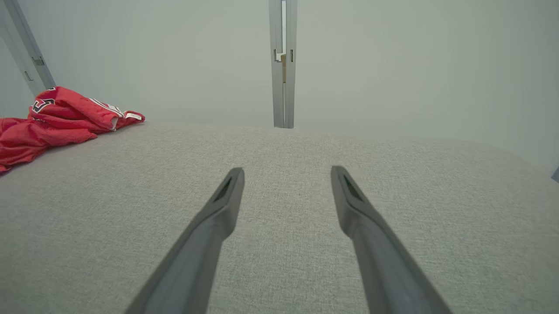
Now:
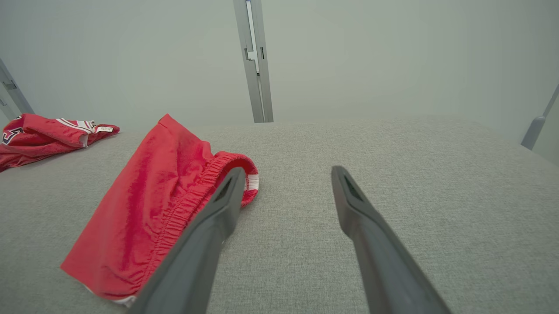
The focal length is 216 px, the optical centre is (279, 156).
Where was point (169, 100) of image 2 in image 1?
[191, 94]
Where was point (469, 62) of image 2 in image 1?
[508, 87]
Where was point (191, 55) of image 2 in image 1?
[219, 51]
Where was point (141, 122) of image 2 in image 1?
[161, 112]
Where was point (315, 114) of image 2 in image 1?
[338, 123]
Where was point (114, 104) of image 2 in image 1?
[137, 92]
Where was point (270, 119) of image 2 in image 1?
[292, 127]
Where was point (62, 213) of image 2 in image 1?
[76, 204]
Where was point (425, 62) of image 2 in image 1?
[461, 83]
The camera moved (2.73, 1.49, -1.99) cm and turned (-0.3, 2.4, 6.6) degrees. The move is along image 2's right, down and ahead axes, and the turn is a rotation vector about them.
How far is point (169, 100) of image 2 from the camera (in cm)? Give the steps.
In image 1: (191, 94)
Lens distortion: small
Without the rotation = (191, 94) rotated by (0.3, -2.4, -6.6) degrees = (173, 103)
Shift in x = 173 - 169 = 4 px, too small to triangulate
Depth by eye ≈ 80.4 cm
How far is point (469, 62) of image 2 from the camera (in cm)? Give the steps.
In image 1: (508, 87)
Lens distortion: too large to triangulate
Depth by eye ≈ 64.0 cm
